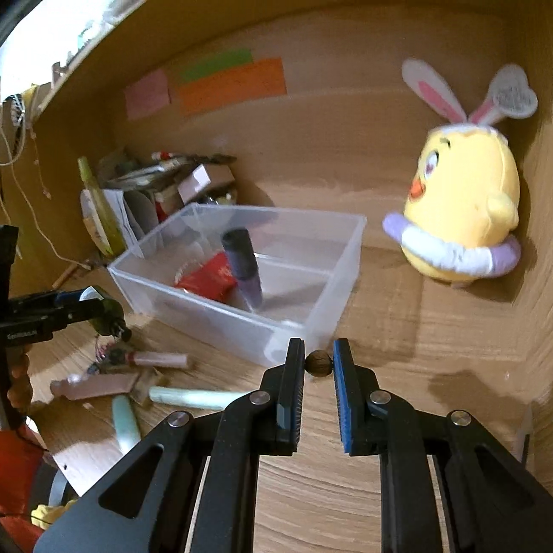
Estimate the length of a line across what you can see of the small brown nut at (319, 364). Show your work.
True span ≈ 1.3 cm
Opposite edges: (319, 349), (319, 377)
Apparent span = 377 - 349 = 28 px
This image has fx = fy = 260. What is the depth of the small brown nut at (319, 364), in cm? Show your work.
Depth = focal length × true span / apparent span = 260 × 1.3 / 28 = 12.1 cm
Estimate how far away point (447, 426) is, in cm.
6.2
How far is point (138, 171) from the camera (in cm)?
36.5
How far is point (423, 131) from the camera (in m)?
0.29
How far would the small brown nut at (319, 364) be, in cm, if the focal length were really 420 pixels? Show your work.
Depth = focal length × true span / apparent span = 420 × 1.3 / 28 = 19.5 cm
